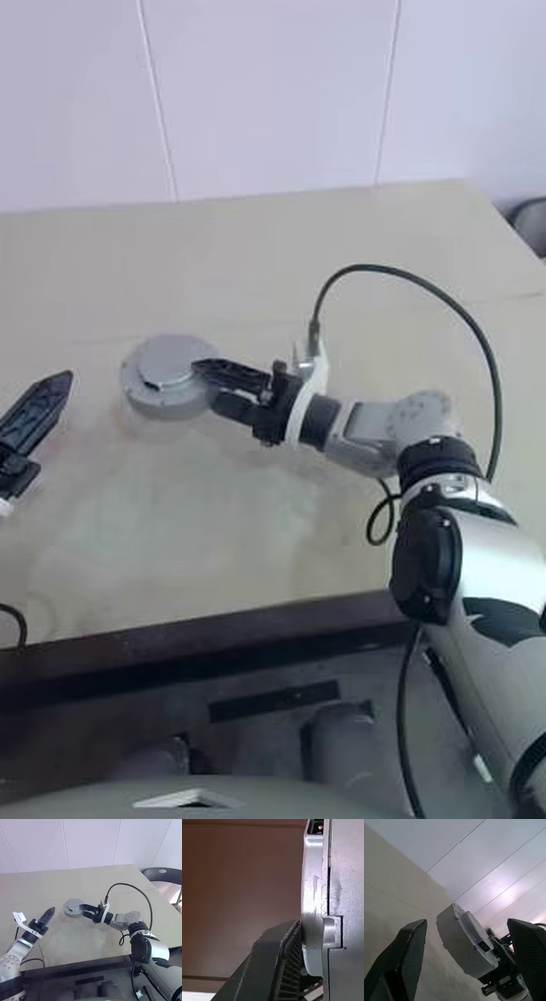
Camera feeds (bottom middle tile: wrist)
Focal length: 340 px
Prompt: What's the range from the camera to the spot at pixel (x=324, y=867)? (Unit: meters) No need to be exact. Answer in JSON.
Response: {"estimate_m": 0.09}

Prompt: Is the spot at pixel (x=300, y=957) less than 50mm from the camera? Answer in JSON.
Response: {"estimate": false}

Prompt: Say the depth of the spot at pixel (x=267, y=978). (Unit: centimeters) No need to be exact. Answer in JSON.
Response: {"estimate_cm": 7}

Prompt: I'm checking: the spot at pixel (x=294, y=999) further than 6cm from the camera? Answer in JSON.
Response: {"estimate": true}

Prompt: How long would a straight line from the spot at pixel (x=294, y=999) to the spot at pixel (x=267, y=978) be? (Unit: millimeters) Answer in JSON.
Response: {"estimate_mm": 15}

